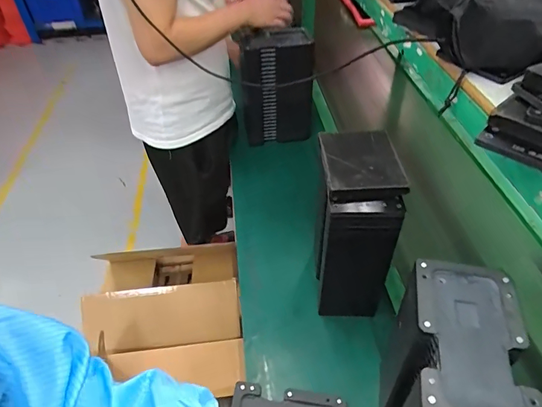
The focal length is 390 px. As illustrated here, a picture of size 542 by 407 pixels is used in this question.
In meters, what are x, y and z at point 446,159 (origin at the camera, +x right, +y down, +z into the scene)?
(0.612, -0.155, 1.376)

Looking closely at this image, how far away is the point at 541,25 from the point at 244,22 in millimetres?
698

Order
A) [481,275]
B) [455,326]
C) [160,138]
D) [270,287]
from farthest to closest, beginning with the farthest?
[160,138]
[270,287]
[481,275]
[455,326]

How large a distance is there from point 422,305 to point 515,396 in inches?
4.68

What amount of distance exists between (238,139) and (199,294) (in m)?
0.49

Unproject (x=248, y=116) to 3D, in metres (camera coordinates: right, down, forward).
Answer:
(-0.067, -0.264, 1.203)

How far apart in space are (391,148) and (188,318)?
751 millimetres

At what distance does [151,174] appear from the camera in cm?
207.2

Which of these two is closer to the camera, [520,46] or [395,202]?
[520,46]

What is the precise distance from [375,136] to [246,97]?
52.0cm

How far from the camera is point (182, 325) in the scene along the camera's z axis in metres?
1.11

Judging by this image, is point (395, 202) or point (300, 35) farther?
point (300, 35)

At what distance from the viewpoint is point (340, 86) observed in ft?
5.08

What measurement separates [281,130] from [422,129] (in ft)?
1.86

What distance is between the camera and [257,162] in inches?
49.79

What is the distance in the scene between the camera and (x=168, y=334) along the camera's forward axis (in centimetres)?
110.5

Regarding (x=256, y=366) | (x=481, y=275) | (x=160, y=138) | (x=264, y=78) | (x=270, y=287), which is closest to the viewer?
(x=481, y=275)

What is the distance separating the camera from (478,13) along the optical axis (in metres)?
0.49

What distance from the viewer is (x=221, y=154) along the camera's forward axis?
118.2cm

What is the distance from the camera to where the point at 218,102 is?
1158 millimetres

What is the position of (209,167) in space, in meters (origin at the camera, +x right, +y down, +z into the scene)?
(-0.182, -0.107, 1.170)

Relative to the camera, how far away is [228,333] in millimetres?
1093

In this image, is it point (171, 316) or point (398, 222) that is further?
point (171, 316)
